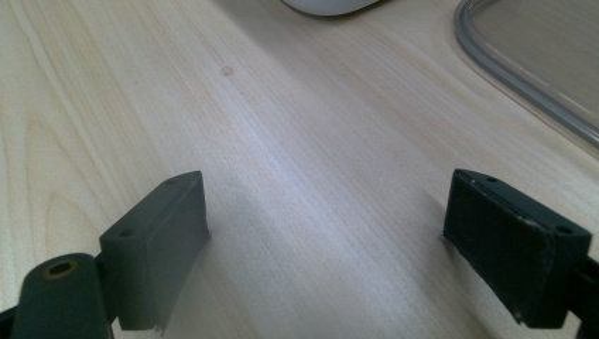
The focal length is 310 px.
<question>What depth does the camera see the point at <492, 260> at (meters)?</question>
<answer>Estimated at 0.069 meters.</answer>
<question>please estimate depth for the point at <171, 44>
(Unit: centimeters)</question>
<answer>I'd estimate 14.9 centimeters.</answer>
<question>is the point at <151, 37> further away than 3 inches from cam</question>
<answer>Yep.</answer>
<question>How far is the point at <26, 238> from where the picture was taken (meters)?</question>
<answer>0.103 meters, roughly.</answer>
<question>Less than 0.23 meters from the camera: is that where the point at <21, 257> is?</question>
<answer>Yep.</answer>
